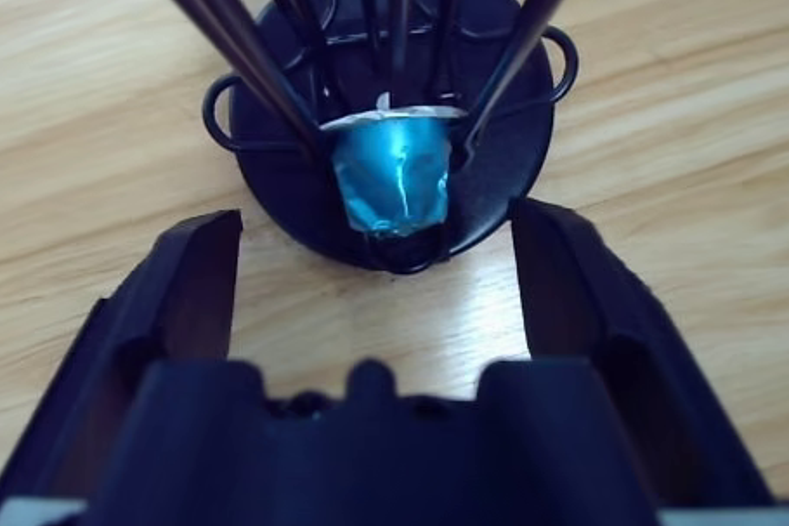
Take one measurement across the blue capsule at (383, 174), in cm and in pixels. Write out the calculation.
True size ~ 3.0 cm
Edges: (374, 236), (393, 108)
Size in pixels = sqrt((393 - 374)**2 + (236 - 108)**2) = 129 px
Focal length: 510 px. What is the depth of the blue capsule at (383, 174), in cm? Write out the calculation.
Depth = focal length * true size / size in pixels = 510 * 3.0 / 129 = 11.9 cm
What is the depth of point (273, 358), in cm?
18.3
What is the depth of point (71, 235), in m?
0.188
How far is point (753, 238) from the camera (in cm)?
17.5
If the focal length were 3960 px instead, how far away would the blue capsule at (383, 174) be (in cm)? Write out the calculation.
Depth = focal length * true size / size in pixels = 3960 * 3.0 / 129 = 92.1 cm
